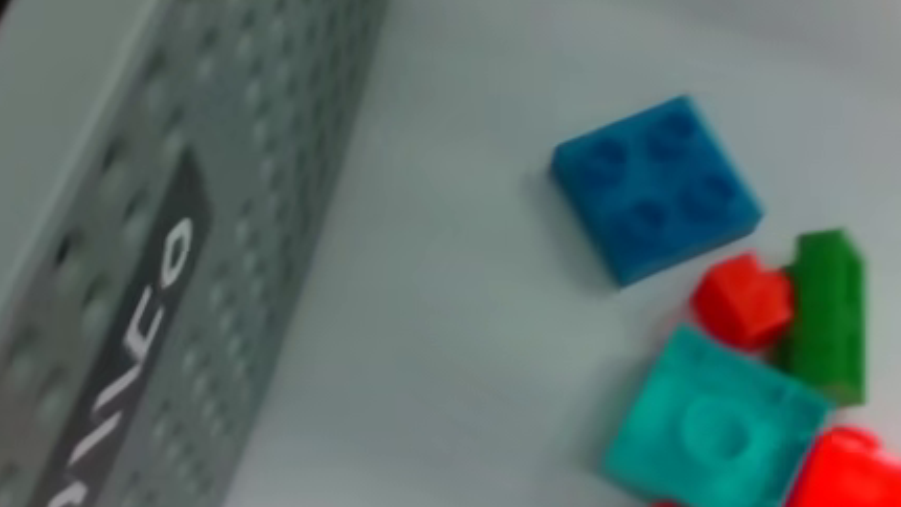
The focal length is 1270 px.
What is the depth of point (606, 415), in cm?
24.4
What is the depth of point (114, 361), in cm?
13.6
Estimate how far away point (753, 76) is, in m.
0.274
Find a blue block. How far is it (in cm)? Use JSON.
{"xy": [650, 181], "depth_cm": 25.3}
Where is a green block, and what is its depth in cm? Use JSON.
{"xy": [822, 353], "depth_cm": 23.6}
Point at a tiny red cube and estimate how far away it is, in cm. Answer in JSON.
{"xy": [742, 300], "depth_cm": 23.9}
